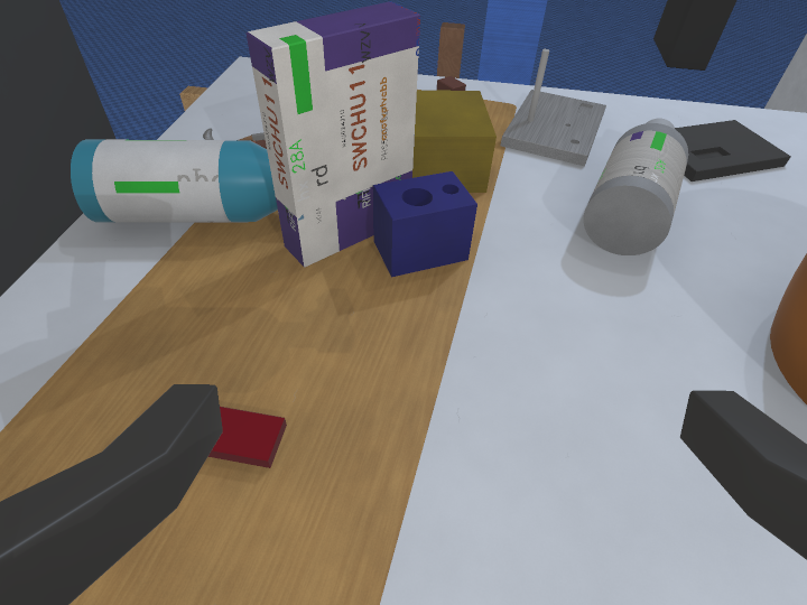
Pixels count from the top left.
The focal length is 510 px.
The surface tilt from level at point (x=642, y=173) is 3°.
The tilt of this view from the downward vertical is 44°.
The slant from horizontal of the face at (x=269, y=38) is 1°.
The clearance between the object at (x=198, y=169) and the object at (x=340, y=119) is 0.6 centimeters.
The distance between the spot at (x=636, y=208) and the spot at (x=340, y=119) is 21.9 centimeters.
